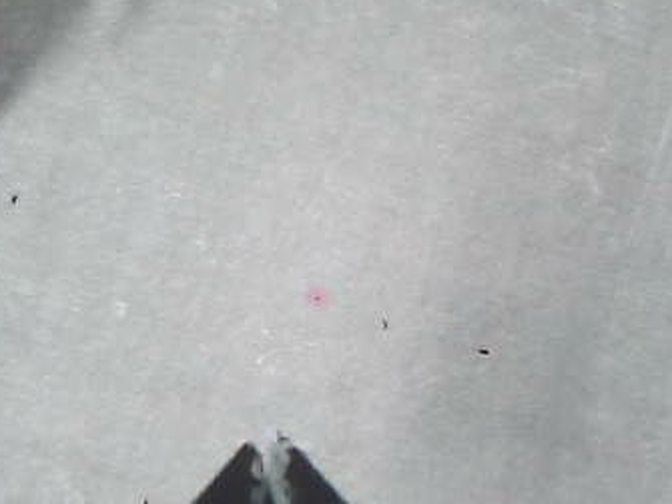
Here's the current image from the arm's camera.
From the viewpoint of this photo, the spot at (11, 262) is 43.3cm away.
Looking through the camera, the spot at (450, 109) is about 52.7cm away.
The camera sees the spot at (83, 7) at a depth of 49.8cm.
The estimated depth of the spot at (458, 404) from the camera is 45.7cm.
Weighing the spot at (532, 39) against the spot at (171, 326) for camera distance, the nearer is the spot at (171, 326).
